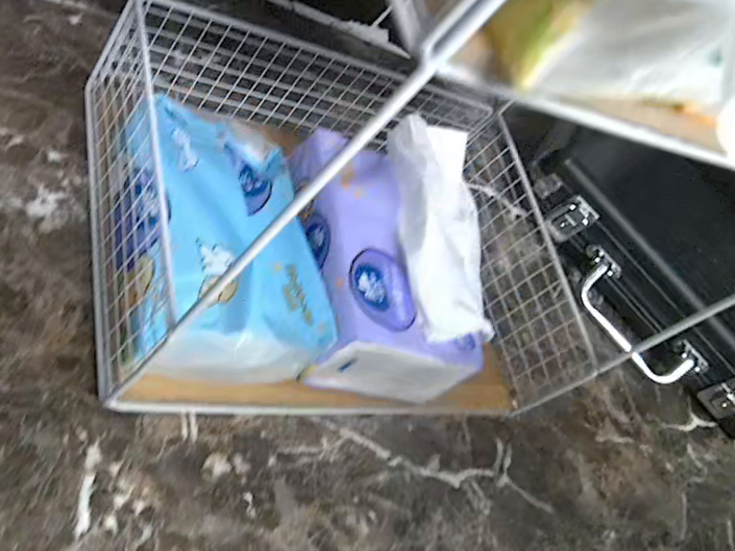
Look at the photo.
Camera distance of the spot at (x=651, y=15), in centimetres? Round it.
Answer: 17
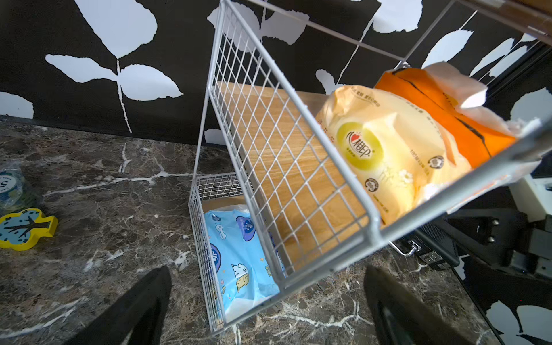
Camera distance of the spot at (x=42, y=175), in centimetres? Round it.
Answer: 31
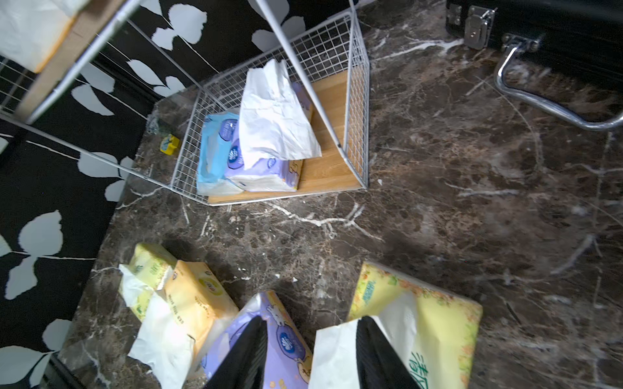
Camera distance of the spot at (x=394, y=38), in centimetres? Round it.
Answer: 33
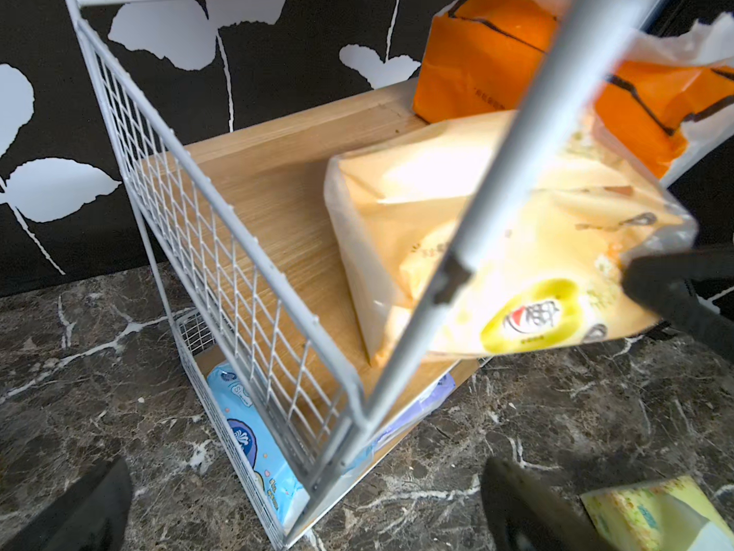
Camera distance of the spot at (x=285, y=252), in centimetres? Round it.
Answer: 17
